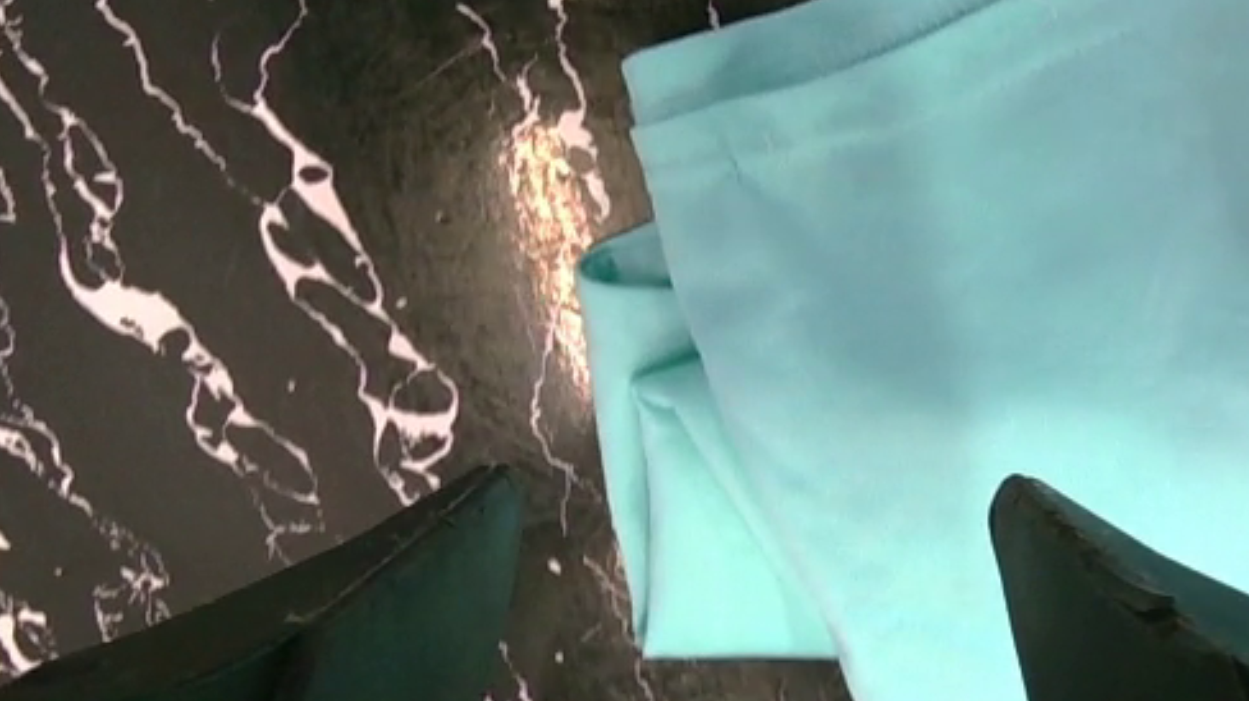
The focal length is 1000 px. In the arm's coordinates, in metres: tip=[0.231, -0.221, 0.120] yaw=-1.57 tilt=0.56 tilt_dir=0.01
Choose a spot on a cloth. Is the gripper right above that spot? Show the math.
Cloth: pixel (1160, 200)
Spot straight below the gripper: (761, 370)
Offset right in the picture ~ 0.082 m
Offset up in the picture ~ 0.038 m
Picture right, in the arm's axes = (cos(yaw), sin(yaw)) = (cos(-1.57), sin(-1.57)) = (0.001, -1.000)
Picture up, in the arm's axes = (-sin(yaw), cos(yaw)) = (1.000, 0.001)
Move = offset right * picture right + offset up * picture up = 0.082 * (0.001, -1.000) + 0.038 * (1.000, 0.001) = (0.038, -0.082) m
Target = tip + move = (0.231, -0.221) + (0.038, -0.082) = (0.269, -0.303) m
Distance to move = sqrt(0.038**2 + (-0.082)**2) = 0.090 m
Lined up (within 0.02 m)? 0.090 >= 0.02, so no
